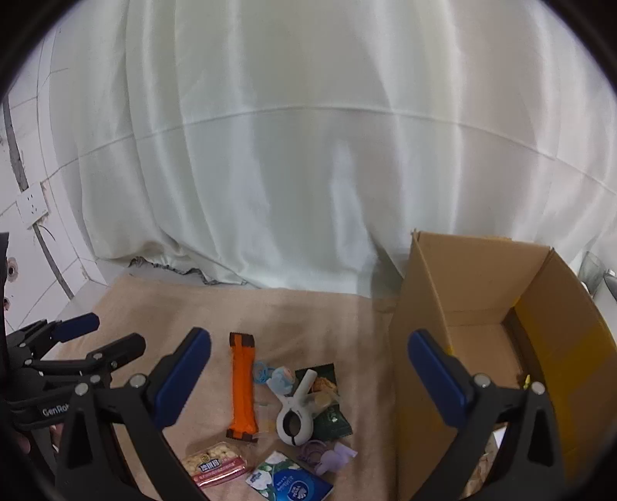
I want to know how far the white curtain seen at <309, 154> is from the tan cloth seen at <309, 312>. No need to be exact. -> Straight line: 0.23 metres.
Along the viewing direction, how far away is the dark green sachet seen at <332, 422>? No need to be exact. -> Roughly 0.22 metres from the viewpoint.
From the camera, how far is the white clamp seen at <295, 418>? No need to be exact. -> The camera is 0.22 metres from the white clamp seen at <295, 418>.
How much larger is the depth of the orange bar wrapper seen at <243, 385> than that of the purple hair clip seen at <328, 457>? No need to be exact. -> Close to 0.07 metres.
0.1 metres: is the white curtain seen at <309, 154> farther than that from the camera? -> yep
